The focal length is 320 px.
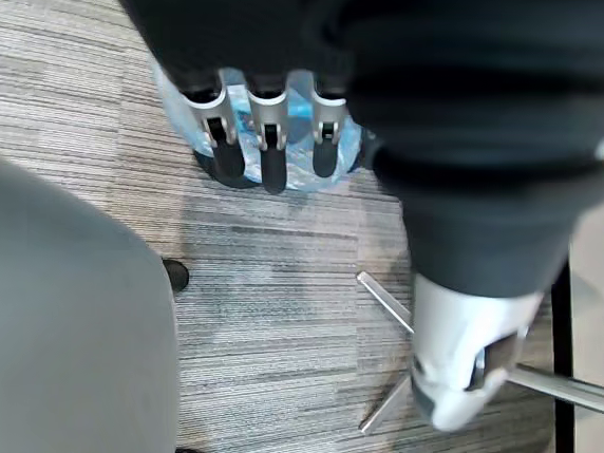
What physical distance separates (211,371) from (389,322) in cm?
38.1

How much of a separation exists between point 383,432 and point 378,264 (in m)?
0.35

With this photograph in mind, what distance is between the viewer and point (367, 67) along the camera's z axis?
53mm

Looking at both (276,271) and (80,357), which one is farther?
(276,271)

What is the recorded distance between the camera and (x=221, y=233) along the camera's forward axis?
0.59 metres

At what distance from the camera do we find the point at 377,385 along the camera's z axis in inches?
26.15

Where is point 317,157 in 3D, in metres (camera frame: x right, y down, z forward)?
(0.008, -0.035, 0.164)

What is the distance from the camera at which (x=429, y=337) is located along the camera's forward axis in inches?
2.65

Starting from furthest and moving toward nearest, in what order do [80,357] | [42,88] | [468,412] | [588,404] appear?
[42,88]
[588,404]
[80,357]
[468,412]

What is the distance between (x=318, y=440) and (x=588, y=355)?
668 mm

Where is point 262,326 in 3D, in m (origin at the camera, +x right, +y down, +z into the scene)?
(-0.074, 0.190, 0.596)

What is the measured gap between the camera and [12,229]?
9.6 cm

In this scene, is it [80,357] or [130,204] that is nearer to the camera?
[80,357]

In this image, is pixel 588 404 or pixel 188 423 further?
pixel 188 423

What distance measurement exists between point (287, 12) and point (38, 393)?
115 mm

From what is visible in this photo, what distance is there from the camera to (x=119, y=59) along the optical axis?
1.860ft

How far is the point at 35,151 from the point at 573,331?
1.18 m

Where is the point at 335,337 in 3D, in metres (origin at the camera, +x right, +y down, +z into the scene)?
(0.069, 0.228, 0.646)

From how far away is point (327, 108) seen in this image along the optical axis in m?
0.14

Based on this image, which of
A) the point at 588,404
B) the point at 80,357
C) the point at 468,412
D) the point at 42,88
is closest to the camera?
the point at 468,412

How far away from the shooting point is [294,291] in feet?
2.06

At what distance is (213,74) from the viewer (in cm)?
9.6

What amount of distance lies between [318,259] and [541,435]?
78.8cm
